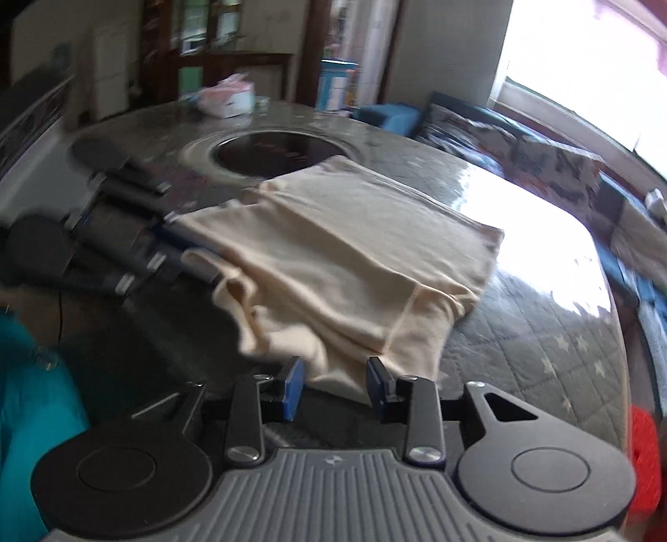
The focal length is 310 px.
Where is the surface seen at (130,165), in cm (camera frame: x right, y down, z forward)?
(-15.4, -9.5, 18.5)

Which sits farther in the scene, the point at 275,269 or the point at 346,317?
the point at 275,269

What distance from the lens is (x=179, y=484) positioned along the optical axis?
0.042 metres

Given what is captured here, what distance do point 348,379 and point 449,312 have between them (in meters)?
0.105

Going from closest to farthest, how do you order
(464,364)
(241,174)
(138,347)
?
(138,347)
(464,364)
(241,174)

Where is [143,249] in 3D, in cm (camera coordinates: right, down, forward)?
(-12.0, -2.5, 16.8)

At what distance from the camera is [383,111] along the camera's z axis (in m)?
1.458

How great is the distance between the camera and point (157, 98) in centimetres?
315.9

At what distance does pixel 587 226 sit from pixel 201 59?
3.182m

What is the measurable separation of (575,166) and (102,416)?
224.0cm

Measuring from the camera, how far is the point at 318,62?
2.233m

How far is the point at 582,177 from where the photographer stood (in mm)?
1383

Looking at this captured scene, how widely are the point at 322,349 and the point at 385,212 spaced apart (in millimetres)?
224

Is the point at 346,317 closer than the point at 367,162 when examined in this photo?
Yes

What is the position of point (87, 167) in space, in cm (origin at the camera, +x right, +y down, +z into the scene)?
(-17.3, -8.7, 15.4)

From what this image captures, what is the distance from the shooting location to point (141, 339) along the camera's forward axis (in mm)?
196

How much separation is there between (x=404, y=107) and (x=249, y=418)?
2.124m

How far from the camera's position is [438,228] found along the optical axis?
0.359 meters

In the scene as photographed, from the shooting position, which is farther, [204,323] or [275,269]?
[275,269]

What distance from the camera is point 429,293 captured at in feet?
0.806

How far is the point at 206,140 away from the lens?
1.622 feet

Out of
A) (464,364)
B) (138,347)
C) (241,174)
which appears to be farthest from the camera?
(241,174)

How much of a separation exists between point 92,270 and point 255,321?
11.5cm
